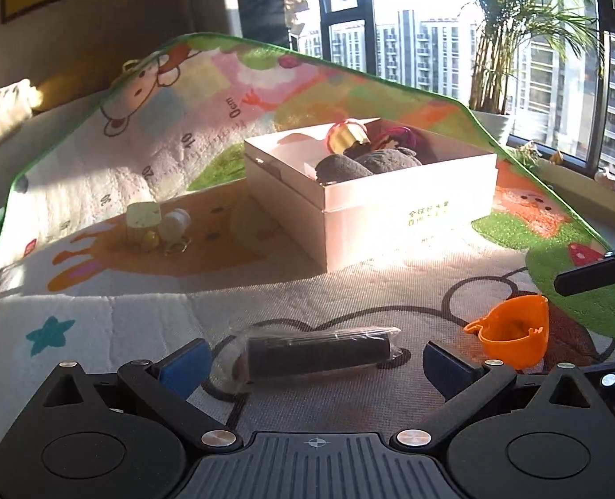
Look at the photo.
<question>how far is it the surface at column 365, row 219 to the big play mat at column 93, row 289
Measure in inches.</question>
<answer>9.2 in</answer>
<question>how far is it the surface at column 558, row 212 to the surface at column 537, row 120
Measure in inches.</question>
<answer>81.4 in</answer>
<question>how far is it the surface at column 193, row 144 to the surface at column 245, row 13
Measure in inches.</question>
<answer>31.9 in</answer>
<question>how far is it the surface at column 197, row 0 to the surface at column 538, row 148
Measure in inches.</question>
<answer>78.8 in</answer>
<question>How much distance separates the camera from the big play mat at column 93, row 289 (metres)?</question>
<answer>0.245 m</answer>
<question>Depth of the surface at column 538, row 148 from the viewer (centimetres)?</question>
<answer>165.4 cm</answer>
